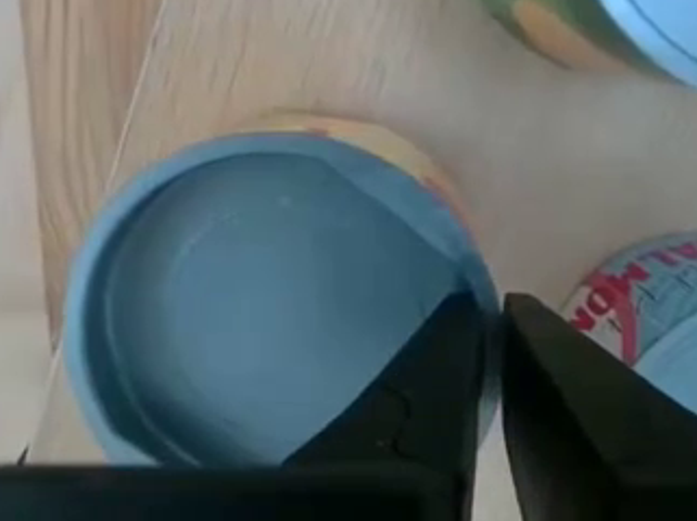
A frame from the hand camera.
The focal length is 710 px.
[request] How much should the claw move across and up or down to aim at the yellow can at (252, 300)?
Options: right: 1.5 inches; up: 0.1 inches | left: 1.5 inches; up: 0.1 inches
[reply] left: 1.5 inches; up: 0.1 inches
